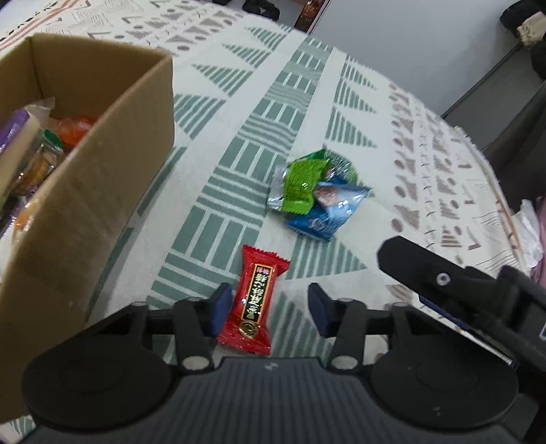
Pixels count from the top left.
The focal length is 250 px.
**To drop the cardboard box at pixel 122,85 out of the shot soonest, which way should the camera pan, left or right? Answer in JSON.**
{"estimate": "right"}

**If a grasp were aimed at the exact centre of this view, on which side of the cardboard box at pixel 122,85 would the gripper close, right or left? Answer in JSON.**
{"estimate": "right"}

